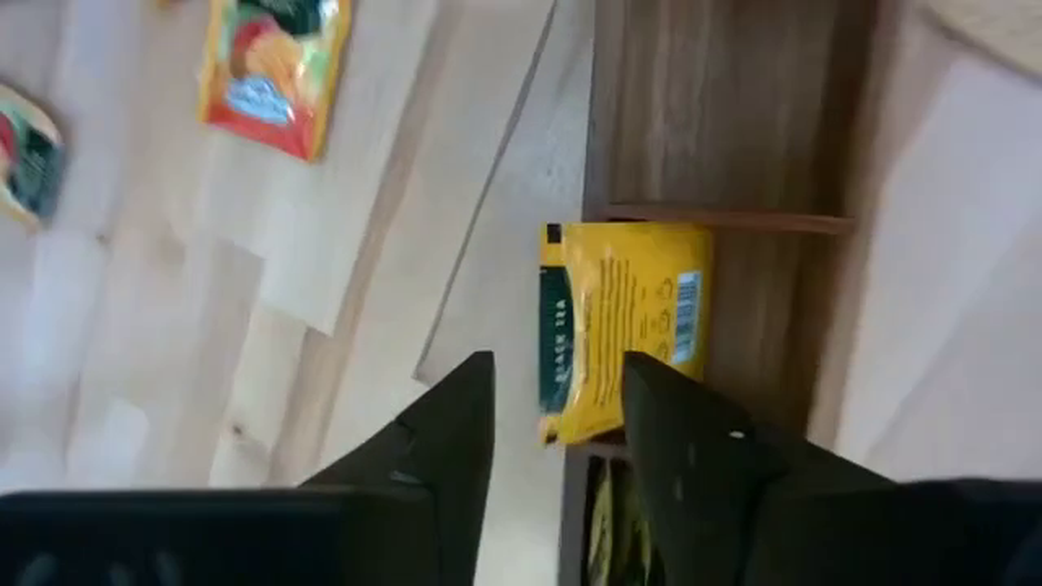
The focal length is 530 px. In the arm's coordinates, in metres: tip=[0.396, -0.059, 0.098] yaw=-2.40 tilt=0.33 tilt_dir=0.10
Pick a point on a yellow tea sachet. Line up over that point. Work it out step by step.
Yellow tea sachet: at (627, 326)
Spot straight below the gripper: (597, 332)
Offset right in the picture ~ 0.007 m
Offset up in the picture ~ -0.001 m
Picture right, in the arm's axes = (cos(yaw), sin(yaw)) = (cos(-2.40), sin(-2.40)) = (-0.737, -0.675)
Picture up, in the arm's axes = (-sin(yaw), cos(yaw)) = (0.675, -0.737)
Move = offset right * picture right + offset up * picture up = 0.007 * (-0.737, -0.675) + (-0.001) * (0.675, -0.737) = (-0.006, -0.004) m
Goal = tip + move = (0.396, -0.059) + (-0.006, -0.004) = (0.390, -0.063) m
Distance to move = sqrt((-0.006)**2 + (-0.004)**2) = 0.007 m
Already lined up (within 0.02 m)? 0.007 < 0.02, so yes
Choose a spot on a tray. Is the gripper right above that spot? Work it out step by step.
Tray: at (735, 113)
Spot straight below the gripper: (597, 332)
Offset right in the picture ~ 0.039 m
Offset up in the picture ~ 0.068 m
Picture right, in the arm's axes = (cos(yaw), sin(yaw)) = (cos(-2.40), sin(-2.40)) = (-0.737, -0.675)
Picture up, in the arm's axes = (-sin(yaw), cos(yaw)) = (0.675, -0.737)
Move = offset right * picture right + offset up * picture up = 0.039 * (-0.737, -0.675) + 0.068 * (0.675, -0.737) = (0.017, -0.076) m
Goal = tip + move = (0.396, -0.059) + (0.017, -0.076) = (0.413, -0.135) m
Distance to move = sqrt(0.017**2 + (-0.076)**2) = 0.078 m
Lined up (within 0.02 m)? 0.078 >= 0.02, so no
